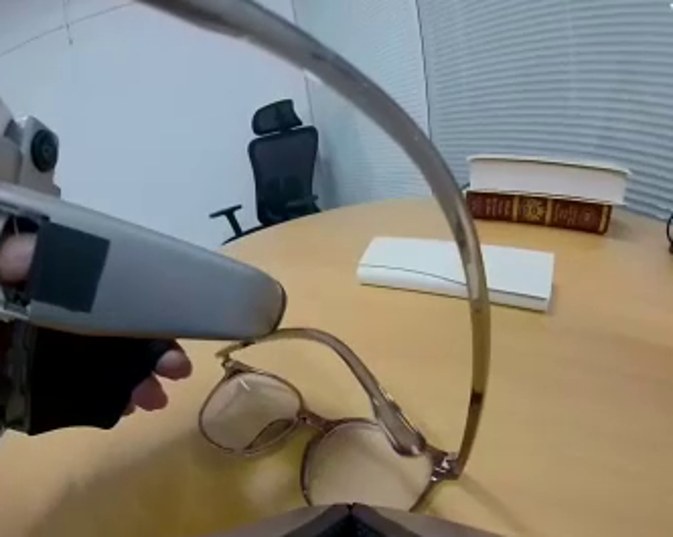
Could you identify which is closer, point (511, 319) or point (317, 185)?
point (511, 319)

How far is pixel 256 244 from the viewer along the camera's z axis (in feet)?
1.663

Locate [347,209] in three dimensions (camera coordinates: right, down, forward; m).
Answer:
(0.023, -0.123, 0.652)

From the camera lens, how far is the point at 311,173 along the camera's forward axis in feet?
6.170

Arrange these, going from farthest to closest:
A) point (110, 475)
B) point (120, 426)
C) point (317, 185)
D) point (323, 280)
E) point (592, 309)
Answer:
point (317, 185)
point (323, 280)
point (592, 309)
point (120, 426)
point (110, 475)

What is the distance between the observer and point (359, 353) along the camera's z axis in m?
0.188

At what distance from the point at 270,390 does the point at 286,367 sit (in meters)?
0.021

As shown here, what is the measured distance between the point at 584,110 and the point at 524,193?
0.510 m

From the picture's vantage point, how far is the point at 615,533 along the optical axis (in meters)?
0.057

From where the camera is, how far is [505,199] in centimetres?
41.6

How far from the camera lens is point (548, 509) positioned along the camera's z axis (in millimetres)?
76

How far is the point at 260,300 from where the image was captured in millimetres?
99

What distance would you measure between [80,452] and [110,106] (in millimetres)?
2336

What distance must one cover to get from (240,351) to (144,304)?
152 mm

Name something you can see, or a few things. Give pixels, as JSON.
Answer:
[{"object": "glasses", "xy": [321, 442]}]

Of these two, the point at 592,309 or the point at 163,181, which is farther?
the point at 163,181

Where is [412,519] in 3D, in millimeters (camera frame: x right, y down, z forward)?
(25, 80, 75)

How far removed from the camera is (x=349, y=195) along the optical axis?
1957 mm
